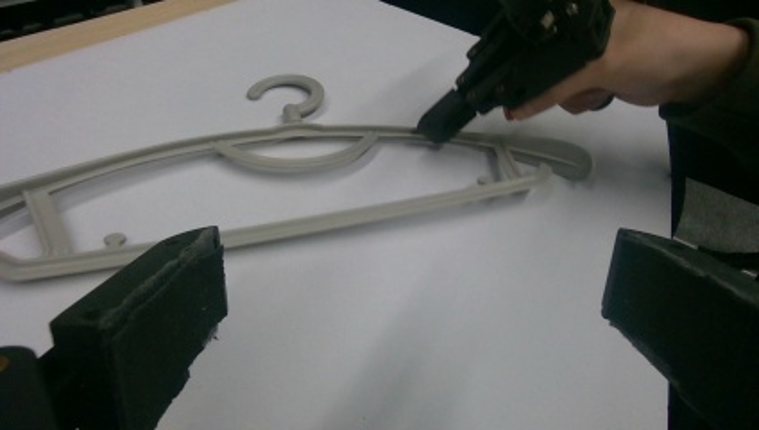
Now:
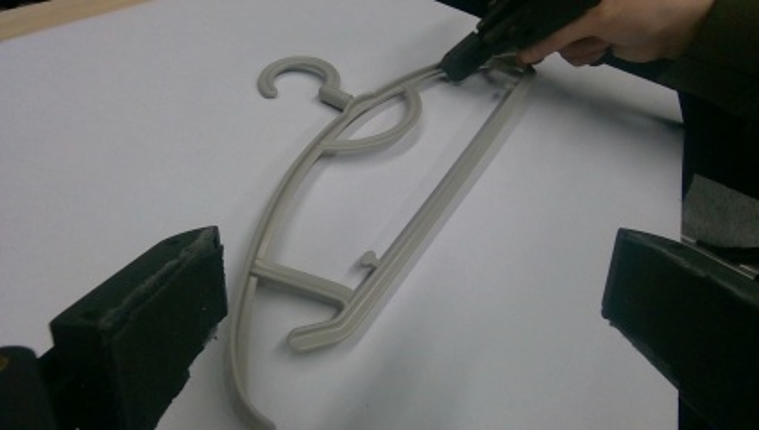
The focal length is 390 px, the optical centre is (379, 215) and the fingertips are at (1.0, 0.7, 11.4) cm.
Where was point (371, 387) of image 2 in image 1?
[363, 390]
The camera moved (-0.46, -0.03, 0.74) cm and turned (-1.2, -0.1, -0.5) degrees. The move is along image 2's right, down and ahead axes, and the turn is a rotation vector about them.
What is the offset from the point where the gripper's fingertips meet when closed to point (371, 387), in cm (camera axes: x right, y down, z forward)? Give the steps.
Match in image 1: (363, 390)
Lens distortion: small
With the camera's turn undone = (363, 390) rotated by (1.2, 0.1, 0.5) degrees = (362, 380)
Disparity in x = 362 - 371 = -9 px, too small to triangulate
Estimated depth ≈ 17.6 cm
Right of the camera = (x - centre x) × depth / focal length = (371 - 379) × 17.6 / 390 = -0.4 cm
Down from the camera = (y - centre y) × depth / focal length = (387 - 215) × 17.6 / 390 = 7.8 cm
Offset = (right, down, depth) - fingertips = (-0.4, 7.8, 17.6) - (1.0, 0.7, 11.4) = (-1.4, 7.1, 6.2) cm
Would closing now pinch that exact spot? no
